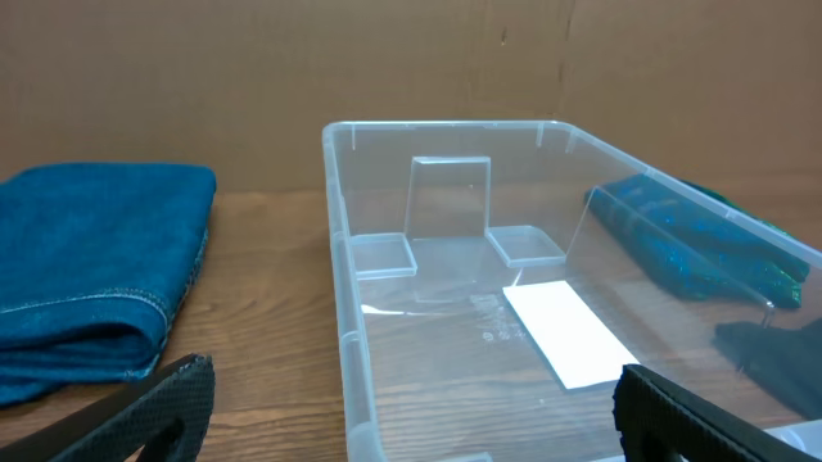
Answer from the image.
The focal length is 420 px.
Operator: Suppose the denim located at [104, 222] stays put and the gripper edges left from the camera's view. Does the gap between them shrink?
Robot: yes
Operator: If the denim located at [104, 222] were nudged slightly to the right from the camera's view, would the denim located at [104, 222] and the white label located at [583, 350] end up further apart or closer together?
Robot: closer together
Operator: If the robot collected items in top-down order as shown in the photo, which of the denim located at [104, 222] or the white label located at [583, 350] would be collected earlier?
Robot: the denim
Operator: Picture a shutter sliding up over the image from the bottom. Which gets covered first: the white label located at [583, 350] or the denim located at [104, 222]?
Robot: the white label
